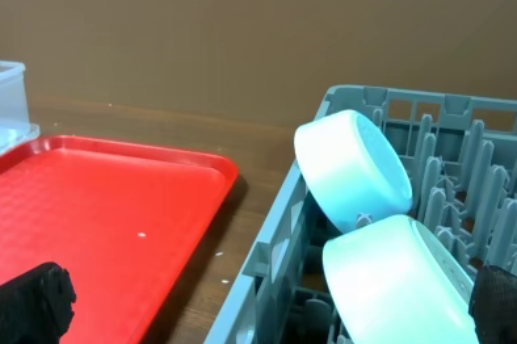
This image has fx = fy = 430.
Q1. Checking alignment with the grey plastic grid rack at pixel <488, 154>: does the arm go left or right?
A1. Right

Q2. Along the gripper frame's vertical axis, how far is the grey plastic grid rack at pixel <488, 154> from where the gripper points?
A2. 11.9 centimeters down

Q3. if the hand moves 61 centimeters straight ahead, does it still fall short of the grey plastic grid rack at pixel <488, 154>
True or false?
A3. False

